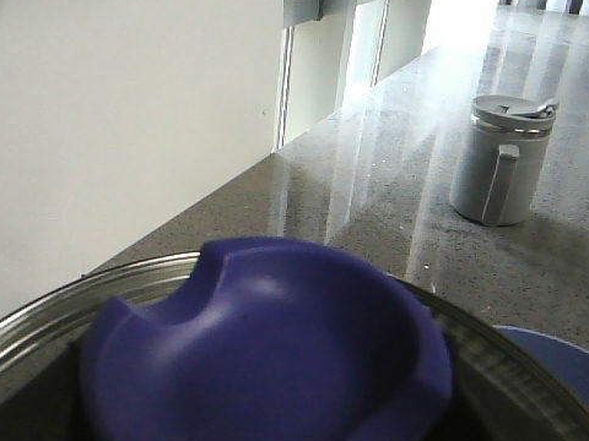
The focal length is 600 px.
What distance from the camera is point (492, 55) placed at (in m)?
1.34

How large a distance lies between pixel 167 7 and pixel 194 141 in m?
0.14

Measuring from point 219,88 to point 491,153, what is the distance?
0.28 m

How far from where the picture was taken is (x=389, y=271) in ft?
1.85

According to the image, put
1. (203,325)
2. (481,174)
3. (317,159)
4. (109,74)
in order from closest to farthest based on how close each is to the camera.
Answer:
1. (203,325)
2. (109,74)
3. (481,174)
4. (317,159)

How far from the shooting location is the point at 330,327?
0.376 ft

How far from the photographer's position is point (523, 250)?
24.41 inches

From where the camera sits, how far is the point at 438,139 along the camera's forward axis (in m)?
0.87

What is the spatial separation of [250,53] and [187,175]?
15.1cm

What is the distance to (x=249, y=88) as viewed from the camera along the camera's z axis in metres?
0.66

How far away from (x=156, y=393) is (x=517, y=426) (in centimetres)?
5.4

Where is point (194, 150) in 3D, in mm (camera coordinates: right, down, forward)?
(-99, -70, 595)

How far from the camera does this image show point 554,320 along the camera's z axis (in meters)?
0.52

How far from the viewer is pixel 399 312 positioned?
0.11m

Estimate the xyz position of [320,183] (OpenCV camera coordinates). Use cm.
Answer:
(3.1, -4.4, 71.0)

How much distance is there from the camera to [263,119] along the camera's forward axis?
2.345ft

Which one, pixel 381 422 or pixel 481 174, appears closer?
pixel 381 422

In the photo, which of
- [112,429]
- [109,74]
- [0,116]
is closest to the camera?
[112,429]

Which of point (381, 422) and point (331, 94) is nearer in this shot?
point (381, 422)

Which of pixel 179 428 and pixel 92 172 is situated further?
pixel 92 172

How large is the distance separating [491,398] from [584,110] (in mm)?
1069

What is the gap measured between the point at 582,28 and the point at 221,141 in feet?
4.83

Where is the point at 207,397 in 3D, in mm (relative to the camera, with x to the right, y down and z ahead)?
(-15, 30, 102)
